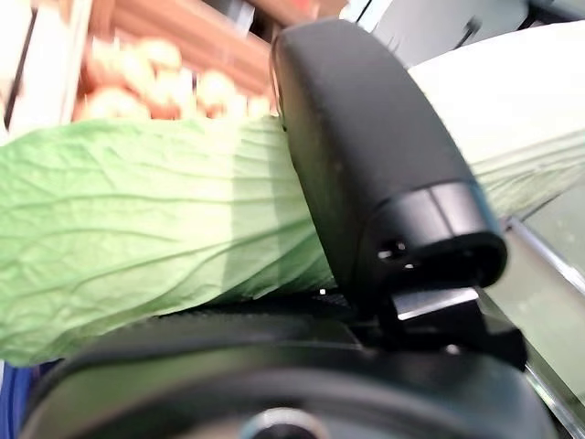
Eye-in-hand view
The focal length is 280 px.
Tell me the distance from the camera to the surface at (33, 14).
43.8 centimetres.
